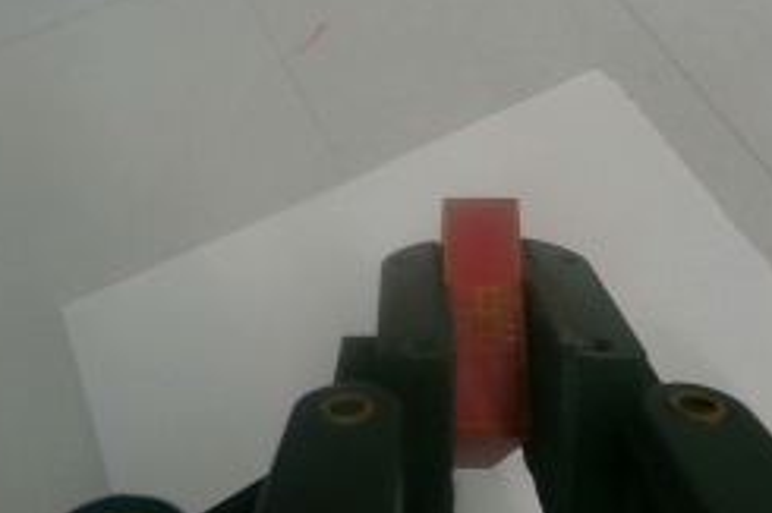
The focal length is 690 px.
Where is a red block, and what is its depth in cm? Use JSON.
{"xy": [480, 221], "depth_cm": 10.1}
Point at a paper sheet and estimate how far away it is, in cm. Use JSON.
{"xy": [209, 338], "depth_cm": 15.1}
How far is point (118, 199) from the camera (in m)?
0.168
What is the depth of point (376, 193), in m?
0.165
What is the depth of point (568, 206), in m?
0.162
